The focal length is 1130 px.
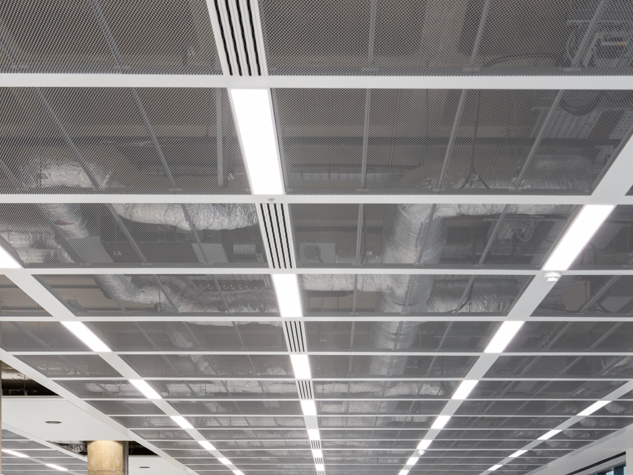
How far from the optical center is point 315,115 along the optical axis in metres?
10.2

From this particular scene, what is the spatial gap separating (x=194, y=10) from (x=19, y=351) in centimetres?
1552

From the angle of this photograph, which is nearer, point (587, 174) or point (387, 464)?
point (587, 174)

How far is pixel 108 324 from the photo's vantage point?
772 inches

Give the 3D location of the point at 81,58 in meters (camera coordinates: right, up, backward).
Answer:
(-1.84, 1.40, -9.00)

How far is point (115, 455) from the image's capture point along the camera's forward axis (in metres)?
37.9

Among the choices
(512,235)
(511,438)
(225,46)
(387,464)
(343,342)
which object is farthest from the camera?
(387,464)

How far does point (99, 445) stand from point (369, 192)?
27.9m

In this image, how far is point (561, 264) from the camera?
50.3ft

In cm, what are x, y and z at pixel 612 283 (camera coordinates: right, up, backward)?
(433, -68, -1641)

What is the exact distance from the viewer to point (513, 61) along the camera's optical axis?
888cm

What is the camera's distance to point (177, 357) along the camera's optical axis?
74.9 ft

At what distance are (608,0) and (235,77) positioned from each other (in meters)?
3.05

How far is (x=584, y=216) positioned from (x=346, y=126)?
4.01 m

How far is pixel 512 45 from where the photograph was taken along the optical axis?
28.3 ft

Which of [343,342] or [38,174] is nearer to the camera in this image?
[38,174]

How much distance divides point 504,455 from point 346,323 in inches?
950

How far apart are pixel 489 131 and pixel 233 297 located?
793cm

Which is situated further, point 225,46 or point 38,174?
point 38,174

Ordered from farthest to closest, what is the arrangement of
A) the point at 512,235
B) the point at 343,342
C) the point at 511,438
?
1. the point at 511,438
2. the point at 343,342
3. the point at 512,235

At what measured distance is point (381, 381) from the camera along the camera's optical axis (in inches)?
1016

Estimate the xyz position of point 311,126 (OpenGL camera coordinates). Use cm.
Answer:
(-5, 102, -1051)

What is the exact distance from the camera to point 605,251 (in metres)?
14.6
